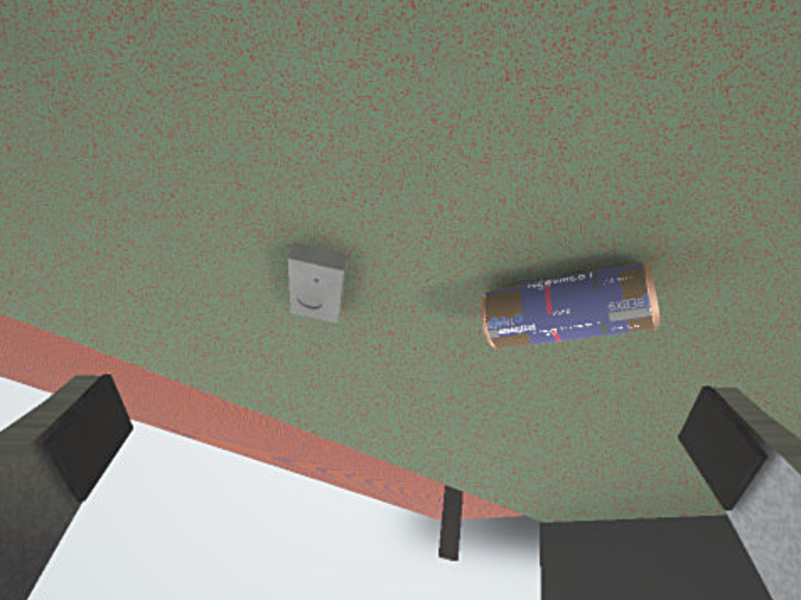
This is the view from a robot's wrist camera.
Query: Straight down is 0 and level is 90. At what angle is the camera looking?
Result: Approximately 55 deg.
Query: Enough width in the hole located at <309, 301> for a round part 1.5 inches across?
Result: No.
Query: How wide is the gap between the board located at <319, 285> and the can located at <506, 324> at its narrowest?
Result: Approximately 4.8 inches.
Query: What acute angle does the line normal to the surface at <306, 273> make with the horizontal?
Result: Approximately 90 deg.
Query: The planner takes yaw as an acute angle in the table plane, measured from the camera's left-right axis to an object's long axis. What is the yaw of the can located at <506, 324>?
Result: Approximately 29 deg.
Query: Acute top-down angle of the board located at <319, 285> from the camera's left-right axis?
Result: Approximately 80 deg.
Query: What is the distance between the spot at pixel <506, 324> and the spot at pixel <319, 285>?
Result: Approximately 6.7 inches.
